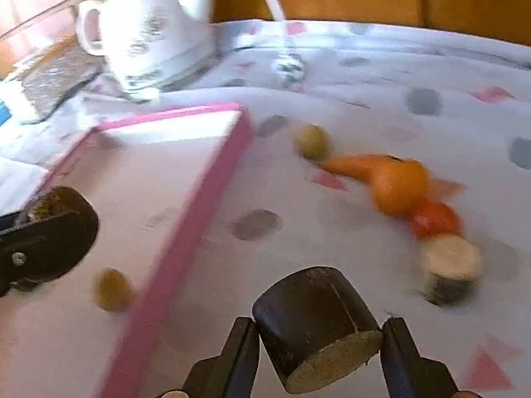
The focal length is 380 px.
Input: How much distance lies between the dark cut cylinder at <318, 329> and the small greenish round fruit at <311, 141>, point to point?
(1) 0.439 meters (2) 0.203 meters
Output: 2
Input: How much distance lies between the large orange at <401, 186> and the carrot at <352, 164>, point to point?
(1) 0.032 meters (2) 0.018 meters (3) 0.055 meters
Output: 3
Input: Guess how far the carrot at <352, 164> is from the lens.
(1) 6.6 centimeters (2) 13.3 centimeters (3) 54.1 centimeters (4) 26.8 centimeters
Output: 4
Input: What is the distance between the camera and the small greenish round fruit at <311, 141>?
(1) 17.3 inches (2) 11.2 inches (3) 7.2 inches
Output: 2
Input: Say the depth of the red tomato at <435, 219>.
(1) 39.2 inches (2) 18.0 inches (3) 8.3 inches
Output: 3
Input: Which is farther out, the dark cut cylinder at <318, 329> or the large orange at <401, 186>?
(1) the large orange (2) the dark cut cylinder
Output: 1
